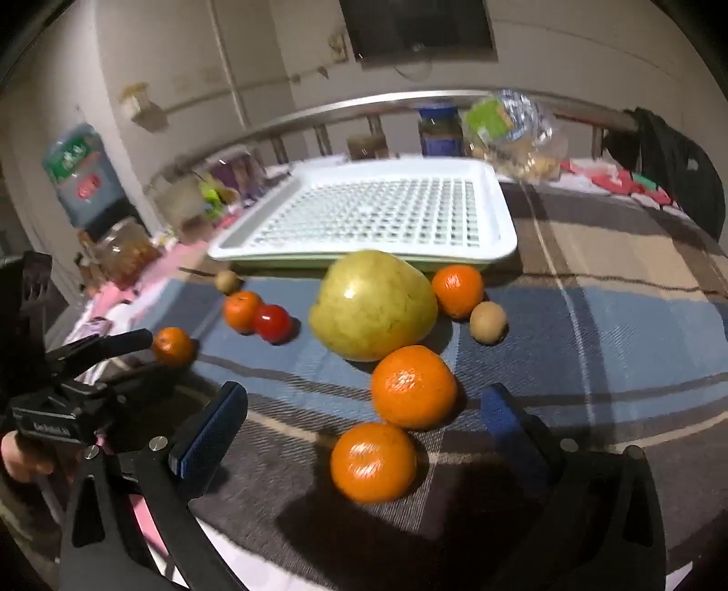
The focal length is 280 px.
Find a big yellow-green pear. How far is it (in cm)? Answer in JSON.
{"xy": [375, 304], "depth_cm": 13.8}
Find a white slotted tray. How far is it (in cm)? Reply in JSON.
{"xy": [423, 210], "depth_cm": 30.2}
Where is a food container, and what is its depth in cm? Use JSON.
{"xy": [125, 253], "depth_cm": 35.9}
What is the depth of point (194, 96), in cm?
80.4
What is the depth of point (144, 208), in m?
0.792
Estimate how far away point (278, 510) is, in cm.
11.8
